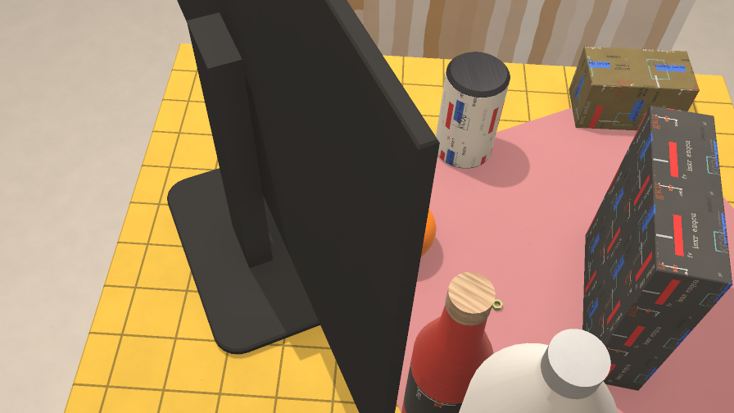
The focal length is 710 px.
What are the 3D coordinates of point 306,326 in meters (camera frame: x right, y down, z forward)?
(-0.058, 0.115, 0.681)

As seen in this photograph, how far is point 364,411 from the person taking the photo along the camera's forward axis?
0.51 metres

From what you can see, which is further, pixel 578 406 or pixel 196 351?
pixel 196 351

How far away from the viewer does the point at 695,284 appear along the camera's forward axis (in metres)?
0.51

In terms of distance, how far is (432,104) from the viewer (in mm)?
870

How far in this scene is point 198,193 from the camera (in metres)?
0.77

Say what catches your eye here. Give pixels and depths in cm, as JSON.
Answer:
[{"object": "bottle", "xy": [450, 348], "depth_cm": 48.9}, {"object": "box", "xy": [657, 245], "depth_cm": 51.7}, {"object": "can", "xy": [471, 108], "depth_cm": 72.8}]

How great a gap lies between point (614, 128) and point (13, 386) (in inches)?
55.60

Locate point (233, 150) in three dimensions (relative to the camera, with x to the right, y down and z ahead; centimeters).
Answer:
(-10.7, -4.5, 57.2)

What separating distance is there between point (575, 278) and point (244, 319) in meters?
0.34

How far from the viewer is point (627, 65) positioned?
815mm

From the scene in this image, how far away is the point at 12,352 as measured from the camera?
164.5 centimetres

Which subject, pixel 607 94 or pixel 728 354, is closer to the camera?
pixel 728 354

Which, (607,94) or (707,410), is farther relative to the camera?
(607,94)

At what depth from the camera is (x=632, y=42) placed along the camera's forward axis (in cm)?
110.5

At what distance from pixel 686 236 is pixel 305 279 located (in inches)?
11.33

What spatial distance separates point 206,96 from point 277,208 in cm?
10.6

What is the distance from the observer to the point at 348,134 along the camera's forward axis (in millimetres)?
311
